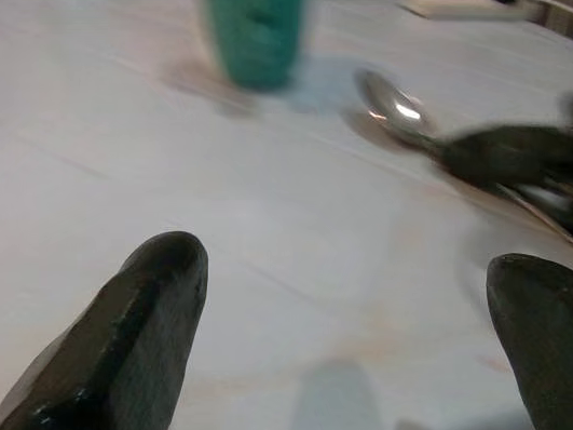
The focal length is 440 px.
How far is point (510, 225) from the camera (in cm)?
21.5
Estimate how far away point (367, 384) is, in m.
0.142
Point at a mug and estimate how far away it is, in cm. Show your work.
Location: (253, 28)
Endpoints: (210, 34), (299, 34)
Size in the image = 299 − 210 = 89 px
Physical size ≈ 5.7 cm
Distance = focal length × physical size ÷ size in the image = 440 × 5.7 ÷ 89 = 28.2 cm
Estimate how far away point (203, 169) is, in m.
0.227
